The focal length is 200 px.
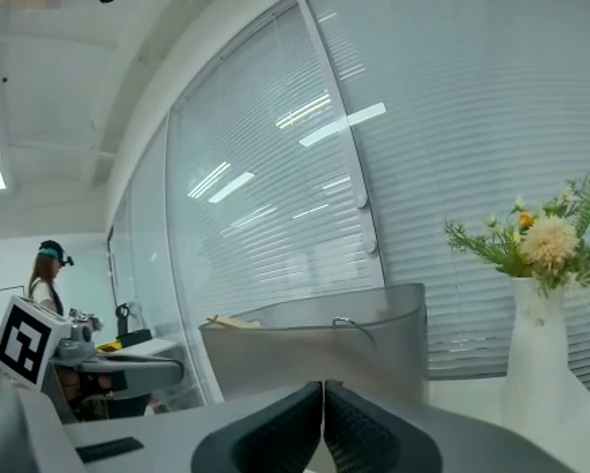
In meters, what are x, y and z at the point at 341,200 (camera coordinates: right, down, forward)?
(0.119, -0.097, 0.524)

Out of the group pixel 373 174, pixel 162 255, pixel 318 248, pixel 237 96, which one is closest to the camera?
pixel 373 174

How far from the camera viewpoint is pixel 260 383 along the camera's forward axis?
0.735 ft

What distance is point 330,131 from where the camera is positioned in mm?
559

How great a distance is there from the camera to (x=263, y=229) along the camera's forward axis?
68.3 centimetres

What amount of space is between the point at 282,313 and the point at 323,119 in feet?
1.844

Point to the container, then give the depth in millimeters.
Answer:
(328, 342), 169 millimeters

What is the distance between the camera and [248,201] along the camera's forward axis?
0.736 meters

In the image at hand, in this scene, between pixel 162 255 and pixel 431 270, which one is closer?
pixel 431 270

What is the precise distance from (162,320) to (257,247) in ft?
3.785

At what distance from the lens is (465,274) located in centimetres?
34.4

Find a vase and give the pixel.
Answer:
(536,348)

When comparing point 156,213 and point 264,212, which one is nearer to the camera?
point 264,212

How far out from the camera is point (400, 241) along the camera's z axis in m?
0.434

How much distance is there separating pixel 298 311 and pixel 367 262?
0.212 m

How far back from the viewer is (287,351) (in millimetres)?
198

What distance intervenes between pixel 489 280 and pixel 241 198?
788 mm

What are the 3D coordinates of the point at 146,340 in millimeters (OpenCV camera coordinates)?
(-1170, 727, 1273)

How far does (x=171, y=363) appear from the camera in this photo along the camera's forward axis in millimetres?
173
